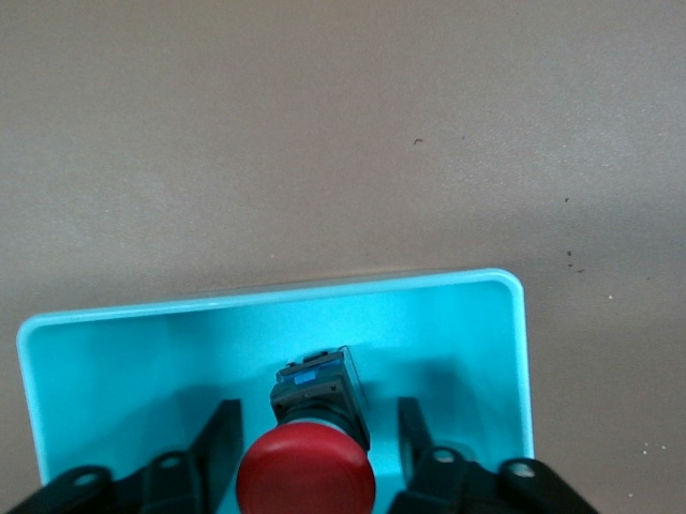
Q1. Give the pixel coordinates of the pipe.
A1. Not in this picture

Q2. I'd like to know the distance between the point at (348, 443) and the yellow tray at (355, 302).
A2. No yellow tray visible

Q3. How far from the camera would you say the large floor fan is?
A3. No large floor fan visible

